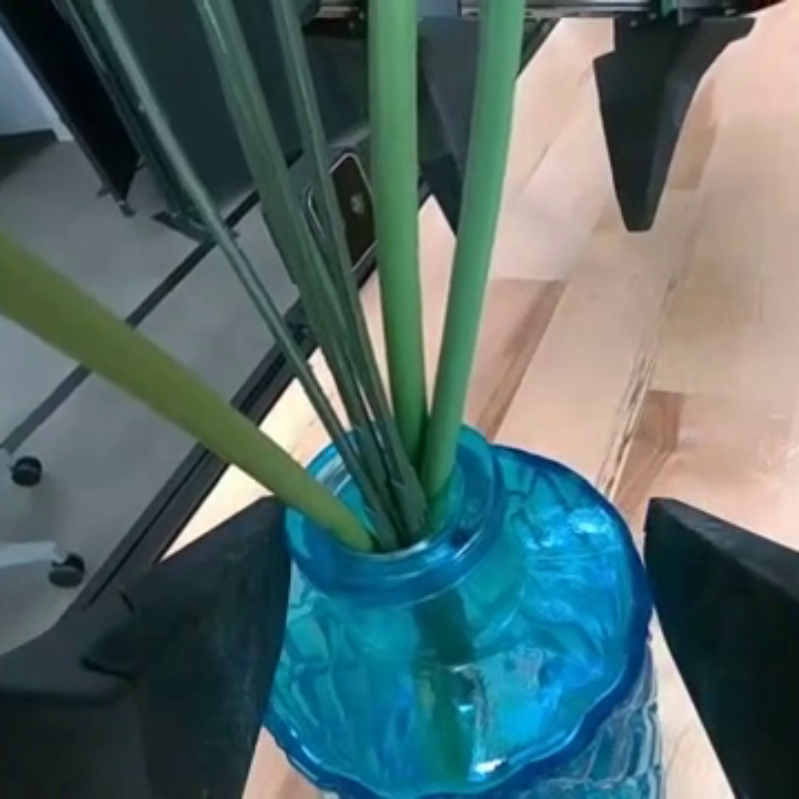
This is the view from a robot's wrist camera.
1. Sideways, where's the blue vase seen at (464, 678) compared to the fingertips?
Left by 0.3 centimetres
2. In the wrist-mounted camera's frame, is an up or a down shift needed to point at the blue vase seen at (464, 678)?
Down
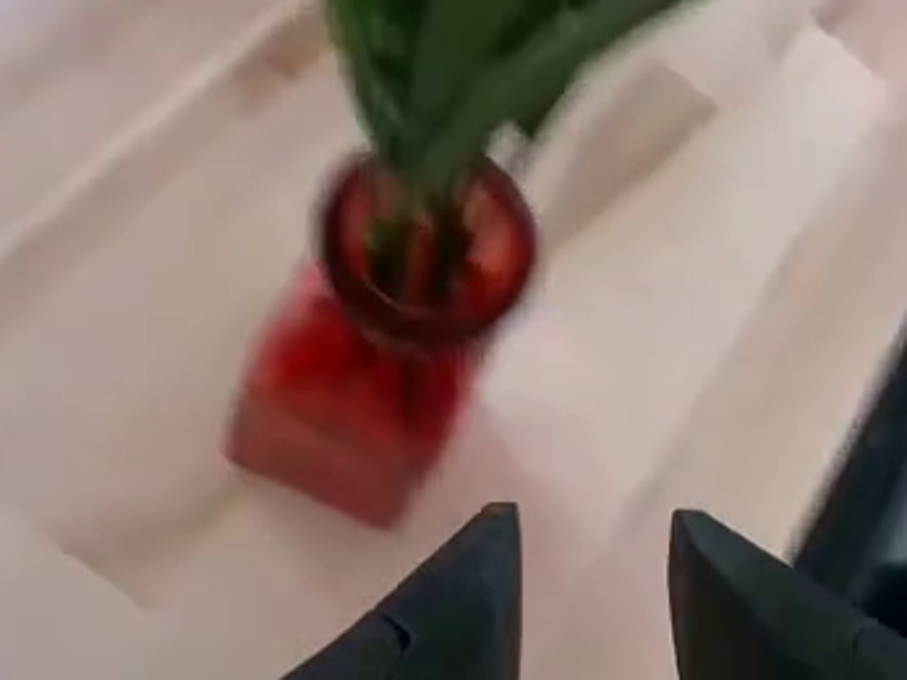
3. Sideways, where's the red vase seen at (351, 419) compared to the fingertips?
Left by 4.6 centimetres
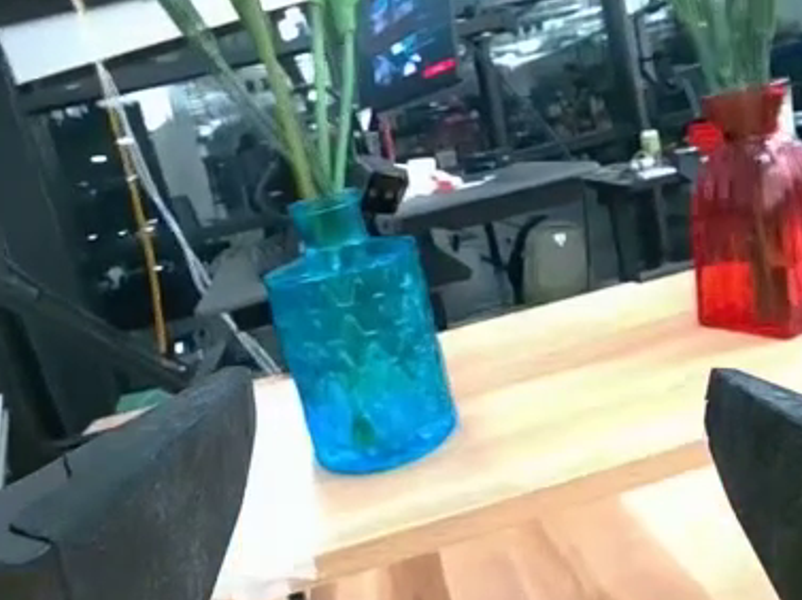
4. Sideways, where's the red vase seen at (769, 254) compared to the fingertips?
Right by 13.9 centimetres
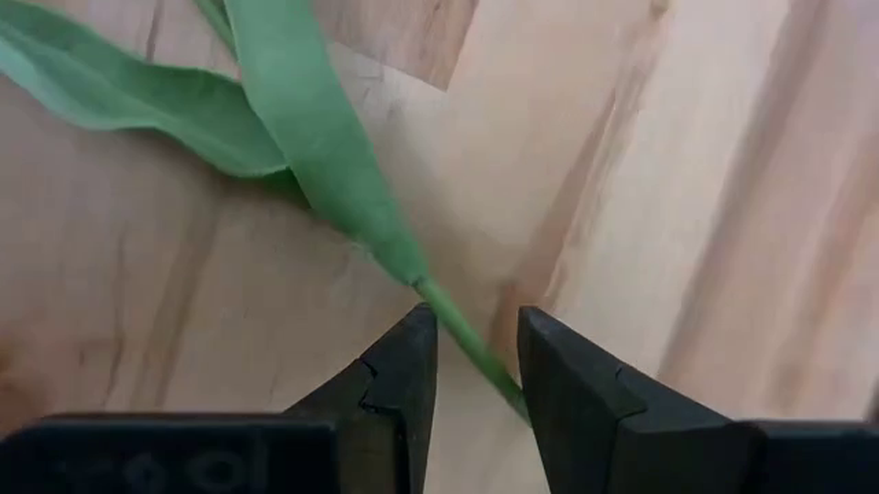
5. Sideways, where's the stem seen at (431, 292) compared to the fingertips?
Left by 1.3 centimetres
